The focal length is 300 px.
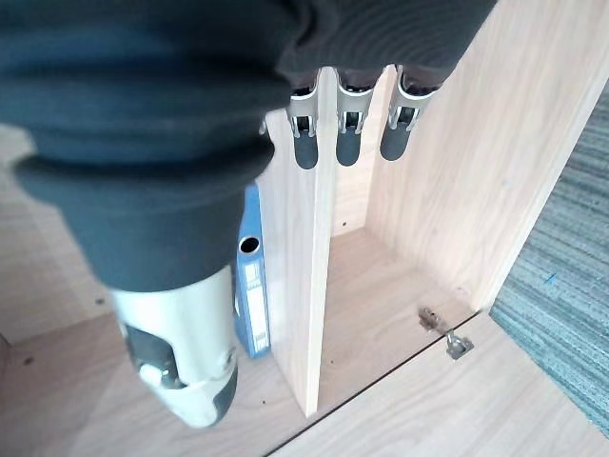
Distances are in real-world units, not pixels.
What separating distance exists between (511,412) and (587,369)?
12.5 cm

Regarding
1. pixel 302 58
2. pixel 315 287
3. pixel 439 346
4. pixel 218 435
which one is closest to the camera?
pixel 302 58

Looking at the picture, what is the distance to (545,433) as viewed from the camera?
1.136 feet

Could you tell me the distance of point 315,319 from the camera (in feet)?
0.887

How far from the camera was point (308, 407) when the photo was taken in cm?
34.4

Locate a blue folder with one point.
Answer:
[250,297]

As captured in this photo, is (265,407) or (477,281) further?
(477,281)

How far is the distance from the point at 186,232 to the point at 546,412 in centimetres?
49.0

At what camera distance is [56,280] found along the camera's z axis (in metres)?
0.410

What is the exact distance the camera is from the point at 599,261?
1.306 ft

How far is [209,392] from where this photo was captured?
0.089 meters

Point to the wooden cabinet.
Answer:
(419, 163)

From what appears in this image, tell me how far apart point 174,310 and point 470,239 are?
0.482 meters

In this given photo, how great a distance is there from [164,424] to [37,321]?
249 millimetres

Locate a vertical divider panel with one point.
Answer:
(303,286)

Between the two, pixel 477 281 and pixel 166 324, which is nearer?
pixel 166 324

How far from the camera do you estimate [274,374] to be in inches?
15.70

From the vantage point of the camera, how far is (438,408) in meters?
0.361

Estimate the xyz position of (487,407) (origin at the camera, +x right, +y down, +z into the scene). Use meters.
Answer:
(0.238, 0.198, 0.362)

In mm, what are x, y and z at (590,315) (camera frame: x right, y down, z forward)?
(400, 96, 396)
